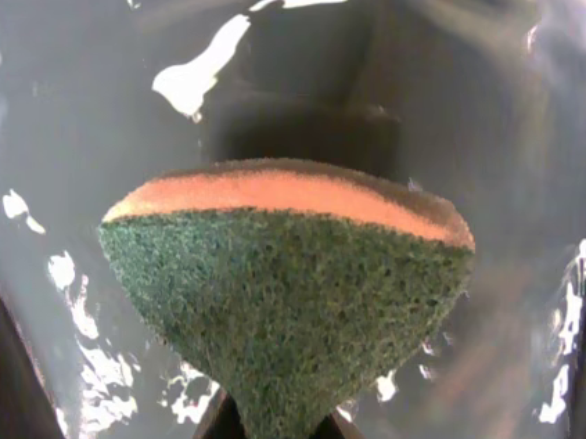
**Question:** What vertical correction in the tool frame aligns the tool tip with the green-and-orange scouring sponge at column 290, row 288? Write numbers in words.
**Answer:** Four centimetres up.

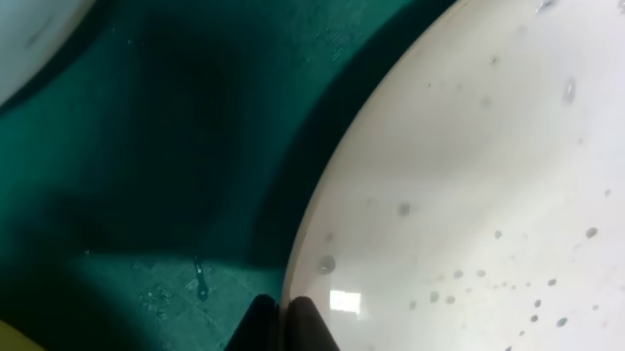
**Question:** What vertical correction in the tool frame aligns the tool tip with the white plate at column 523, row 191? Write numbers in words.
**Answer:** Two centimetres up.

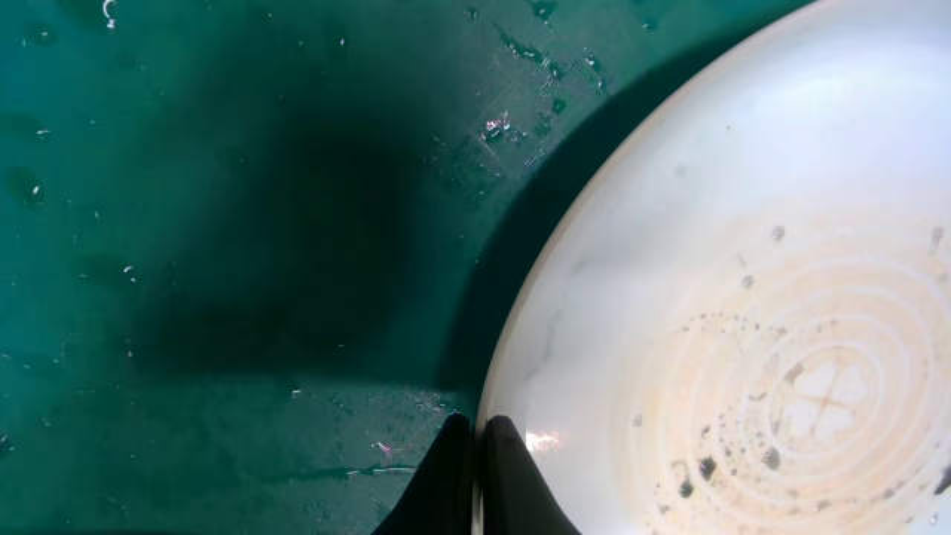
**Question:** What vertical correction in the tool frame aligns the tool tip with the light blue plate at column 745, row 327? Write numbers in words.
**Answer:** One centimetre up.

